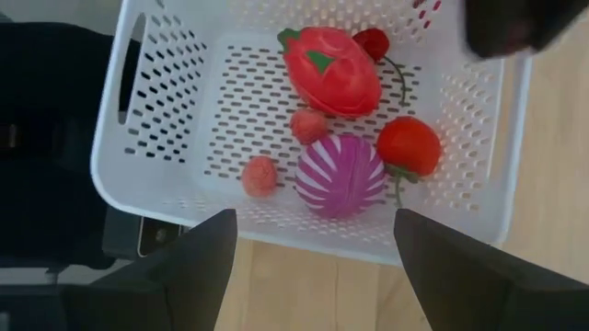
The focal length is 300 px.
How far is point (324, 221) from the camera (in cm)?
18.9
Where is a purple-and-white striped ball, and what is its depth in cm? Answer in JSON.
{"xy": [340, 175], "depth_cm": 17.2}
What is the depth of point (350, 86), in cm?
17.9
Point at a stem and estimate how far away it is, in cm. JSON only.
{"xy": [403, 81], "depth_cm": 21.5}
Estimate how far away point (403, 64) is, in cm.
21.7
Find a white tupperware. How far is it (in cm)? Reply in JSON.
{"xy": [479, 175], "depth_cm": 15.2}
